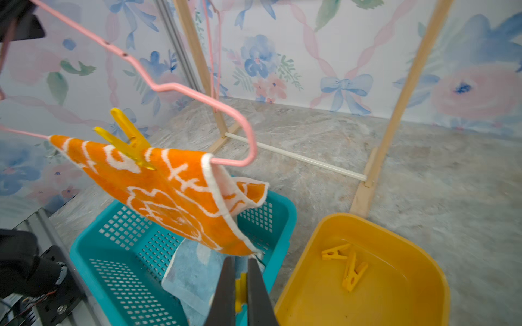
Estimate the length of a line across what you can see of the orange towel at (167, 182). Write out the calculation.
True size ≈ 23.6 cm
Endpoints: (58, 135), (238, 213)
Size in pixels = √((238 - 58)² + (213 - 135)²) = 196 px
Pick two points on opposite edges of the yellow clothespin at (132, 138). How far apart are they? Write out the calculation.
True size ≈ 2.3 cm
Endpoints: (121, 152), (139, 131)
Size in pixels = √((139 - 121)² + (152 - 131)²) = 28 px
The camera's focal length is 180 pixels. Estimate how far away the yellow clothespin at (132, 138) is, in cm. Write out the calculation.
Distance = focal length · true size / size in pixels = 180 · 2.3 / 28 = 14.8 cm
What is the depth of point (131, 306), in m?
0.276
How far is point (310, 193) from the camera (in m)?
0.432
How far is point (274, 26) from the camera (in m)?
0.564
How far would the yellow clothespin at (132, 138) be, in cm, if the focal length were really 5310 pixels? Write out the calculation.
Distance = focal length · true size / size in pixels = 5310 · 2.3 / 28 = 436.2 cm
